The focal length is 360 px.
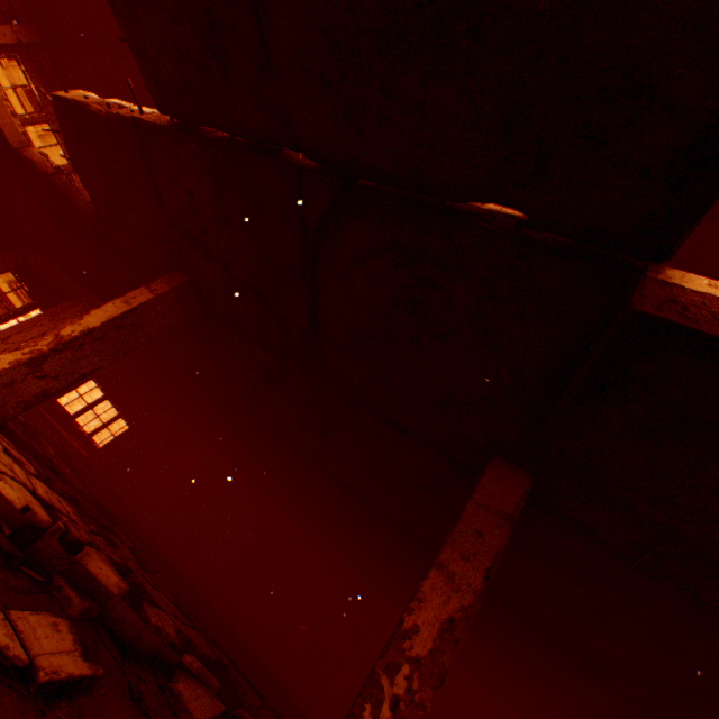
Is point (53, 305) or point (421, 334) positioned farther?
point (53, 305)

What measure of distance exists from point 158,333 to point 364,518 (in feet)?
15.2

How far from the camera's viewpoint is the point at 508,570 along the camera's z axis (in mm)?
4535

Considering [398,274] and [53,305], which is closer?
[398,274]

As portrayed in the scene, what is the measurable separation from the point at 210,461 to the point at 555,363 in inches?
454

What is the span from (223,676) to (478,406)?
4.15 m

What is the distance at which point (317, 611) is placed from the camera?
8.88 metres

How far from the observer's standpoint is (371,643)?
27.8 feet

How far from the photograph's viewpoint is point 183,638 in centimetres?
349

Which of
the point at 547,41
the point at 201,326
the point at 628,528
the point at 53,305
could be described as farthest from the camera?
the point at 53,305

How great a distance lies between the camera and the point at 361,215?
2.78m

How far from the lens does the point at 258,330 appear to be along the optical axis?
15.8ft

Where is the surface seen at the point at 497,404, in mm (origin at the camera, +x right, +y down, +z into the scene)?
(1185, 392, 3096)

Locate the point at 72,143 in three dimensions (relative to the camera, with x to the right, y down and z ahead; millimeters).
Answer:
(-4157, -3132, 5207)

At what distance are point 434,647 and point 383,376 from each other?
2.27 m

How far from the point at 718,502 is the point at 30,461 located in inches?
252

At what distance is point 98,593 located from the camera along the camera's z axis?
2.98 metres

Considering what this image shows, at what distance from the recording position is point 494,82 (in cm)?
162

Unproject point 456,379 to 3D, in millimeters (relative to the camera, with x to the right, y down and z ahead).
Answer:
(863, 175, 3191)

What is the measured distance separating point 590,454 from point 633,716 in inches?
191

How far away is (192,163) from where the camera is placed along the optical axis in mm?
3637

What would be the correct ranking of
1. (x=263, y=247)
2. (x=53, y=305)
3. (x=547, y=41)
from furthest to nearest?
(x=53, y=305)
(x=263, y=247)
(x=547, y=41)
